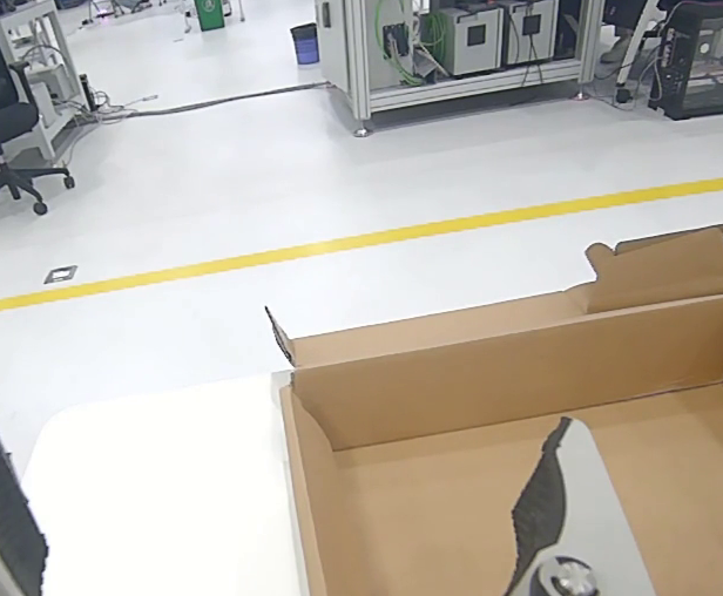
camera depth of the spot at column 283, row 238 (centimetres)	225
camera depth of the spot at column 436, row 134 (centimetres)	299
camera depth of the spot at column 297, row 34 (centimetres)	440
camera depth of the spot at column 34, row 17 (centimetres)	333
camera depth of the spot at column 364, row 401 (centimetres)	39
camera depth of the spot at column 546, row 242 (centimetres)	208
